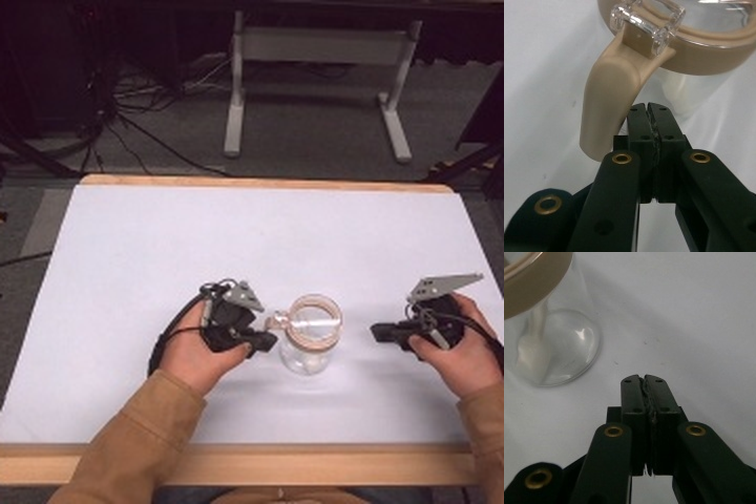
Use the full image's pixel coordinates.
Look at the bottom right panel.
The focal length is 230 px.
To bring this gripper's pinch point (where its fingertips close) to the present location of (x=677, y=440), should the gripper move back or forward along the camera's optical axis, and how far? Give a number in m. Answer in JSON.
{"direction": "back", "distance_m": 0.042}

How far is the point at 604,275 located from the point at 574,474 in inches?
7.71

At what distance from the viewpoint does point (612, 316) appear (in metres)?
0.192

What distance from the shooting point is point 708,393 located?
6.20 inches

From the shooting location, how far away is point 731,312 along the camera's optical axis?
0.183 metres

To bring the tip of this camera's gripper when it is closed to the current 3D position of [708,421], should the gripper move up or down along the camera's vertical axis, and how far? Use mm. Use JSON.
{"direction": "down", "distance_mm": 22}

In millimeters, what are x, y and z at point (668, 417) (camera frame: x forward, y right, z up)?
(75, 12, -13)

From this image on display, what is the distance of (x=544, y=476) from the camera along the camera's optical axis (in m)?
0.055

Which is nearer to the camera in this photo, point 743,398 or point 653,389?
point 653,389

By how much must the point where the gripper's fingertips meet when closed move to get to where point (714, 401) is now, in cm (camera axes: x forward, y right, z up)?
(4.2, 5.2, -0.9)

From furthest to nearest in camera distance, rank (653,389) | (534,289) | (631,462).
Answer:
(534,289) → (653,389) → (631,462)

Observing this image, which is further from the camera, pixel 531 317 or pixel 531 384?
pixel 531 317

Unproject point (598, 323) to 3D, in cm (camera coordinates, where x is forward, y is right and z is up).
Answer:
(19.0, -2.6, 4.5)

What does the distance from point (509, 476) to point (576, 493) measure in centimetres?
12.7

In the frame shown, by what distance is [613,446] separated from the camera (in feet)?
0.204

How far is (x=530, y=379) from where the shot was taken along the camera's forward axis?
0.572ft

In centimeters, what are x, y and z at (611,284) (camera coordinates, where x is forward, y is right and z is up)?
(20.8, -1.7, 8.6)

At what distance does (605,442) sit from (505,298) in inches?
3.66

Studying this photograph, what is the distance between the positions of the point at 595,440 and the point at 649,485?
0.088m

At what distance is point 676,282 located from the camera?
0.661ft

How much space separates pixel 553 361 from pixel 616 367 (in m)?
0.051

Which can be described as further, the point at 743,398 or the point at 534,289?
the point at 743,398

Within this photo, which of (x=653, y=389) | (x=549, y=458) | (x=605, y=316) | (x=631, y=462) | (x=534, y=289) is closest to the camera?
(x=631, y=462)

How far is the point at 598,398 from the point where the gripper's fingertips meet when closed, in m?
0.058

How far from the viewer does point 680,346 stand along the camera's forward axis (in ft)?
0.571

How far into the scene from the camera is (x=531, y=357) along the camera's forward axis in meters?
0.182
